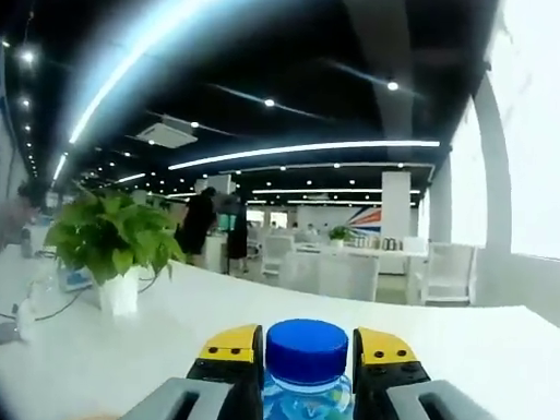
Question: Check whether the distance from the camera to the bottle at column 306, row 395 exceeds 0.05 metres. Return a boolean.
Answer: true

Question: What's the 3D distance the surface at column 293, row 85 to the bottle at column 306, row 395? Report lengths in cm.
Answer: 321.0 centimetres

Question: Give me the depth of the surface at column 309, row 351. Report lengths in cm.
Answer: 7.8 centimetres

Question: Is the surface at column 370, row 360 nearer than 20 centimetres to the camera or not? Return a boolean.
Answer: true

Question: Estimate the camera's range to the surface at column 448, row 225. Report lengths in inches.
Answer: 141.1 inches

